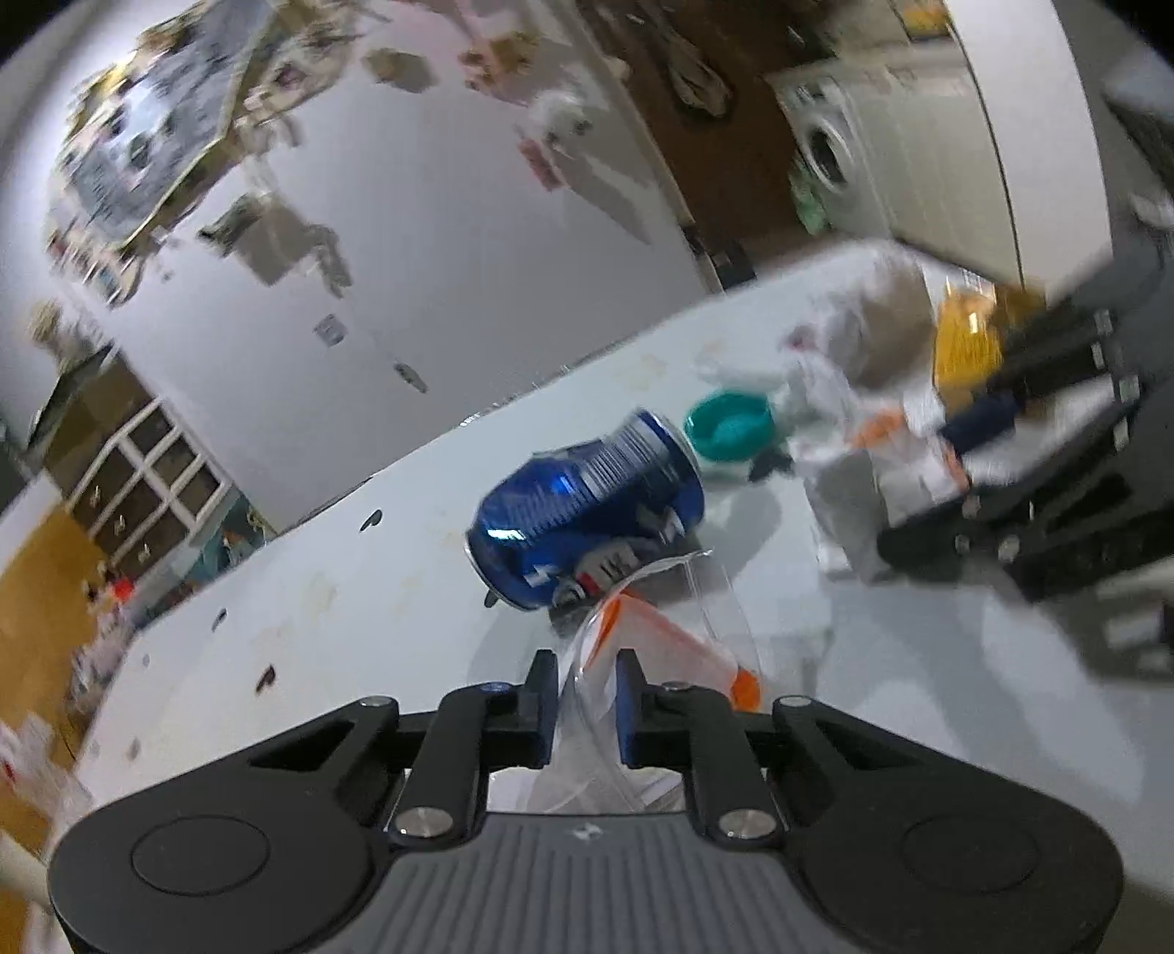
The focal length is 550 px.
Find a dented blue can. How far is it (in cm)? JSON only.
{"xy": [588, 521], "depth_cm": 23.1}
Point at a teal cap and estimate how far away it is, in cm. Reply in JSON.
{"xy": [731, 429], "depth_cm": 29.3}
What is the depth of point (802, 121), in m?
1.90
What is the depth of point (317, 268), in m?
0.85
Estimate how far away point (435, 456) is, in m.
0.50
